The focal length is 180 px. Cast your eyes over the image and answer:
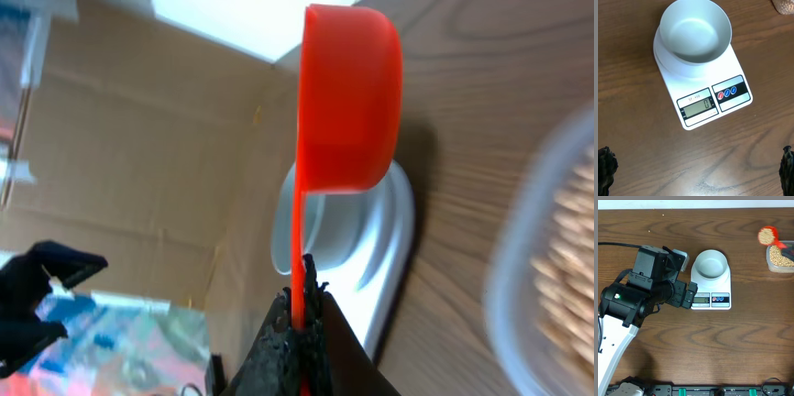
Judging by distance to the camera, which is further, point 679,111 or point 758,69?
point 758,69

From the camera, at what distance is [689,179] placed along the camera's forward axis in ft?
1.089

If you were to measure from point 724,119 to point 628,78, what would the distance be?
0.675 feet

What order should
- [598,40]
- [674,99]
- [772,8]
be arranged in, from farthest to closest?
1. [772,8]
2. [598,40]
3. [674,99]

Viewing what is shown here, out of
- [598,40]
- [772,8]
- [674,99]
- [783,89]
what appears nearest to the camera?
[674,99]

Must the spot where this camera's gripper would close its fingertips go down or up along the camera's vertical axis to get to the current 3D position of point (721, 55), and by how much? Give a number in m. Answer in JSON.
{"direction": "up", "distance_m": 0.102}

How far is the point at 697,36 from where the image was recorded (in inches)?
13.23

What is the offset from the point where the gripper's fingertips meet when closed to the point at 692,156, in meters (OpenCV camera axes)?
(-0.008, 0.078, 0.244)

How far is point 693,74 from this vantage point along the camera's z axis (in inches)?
12.24

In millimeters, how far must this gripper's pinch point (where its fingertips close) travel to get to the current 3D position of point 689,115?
238

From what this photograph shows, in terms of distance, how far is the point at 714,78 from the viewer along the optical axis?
0.346 metres

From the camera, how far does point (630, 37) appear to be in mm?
360

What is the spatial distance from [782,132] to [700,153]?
0.181 m

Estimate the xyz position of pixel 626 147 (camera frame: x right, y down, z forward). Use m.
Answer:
(-0.128, 0.092, 0.327)

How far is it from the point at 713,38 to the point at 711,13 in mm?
44

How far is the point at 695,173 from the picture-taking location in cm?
33.5

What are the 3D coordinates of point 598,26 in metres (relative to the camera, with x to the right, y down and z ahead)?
(-0.196, -0.143, 0.355)

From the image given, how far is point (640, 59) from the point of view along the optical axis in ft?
1.166

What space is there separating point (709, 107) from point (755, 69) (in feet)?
0.458

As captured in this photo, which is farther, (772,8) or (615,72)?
(772,8)

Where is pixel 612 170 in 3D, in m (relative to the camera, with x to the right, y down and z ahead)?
(-0.047, 0.040, 0.099)

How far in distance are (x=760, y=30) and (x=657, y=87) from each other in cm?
26.6

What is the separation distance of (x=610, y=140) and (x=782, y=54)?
0.403 meters

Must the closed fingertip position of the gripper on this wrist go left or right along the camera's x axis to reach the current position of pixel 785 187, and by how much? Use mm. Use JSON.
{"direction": "right", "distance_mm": 47}

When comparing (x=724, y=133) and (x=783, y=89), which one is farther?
(x=783, y=89)

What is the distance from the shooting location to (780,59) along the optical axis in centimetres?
39.6

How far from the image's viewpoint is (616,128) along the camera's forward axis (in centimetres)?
33.0
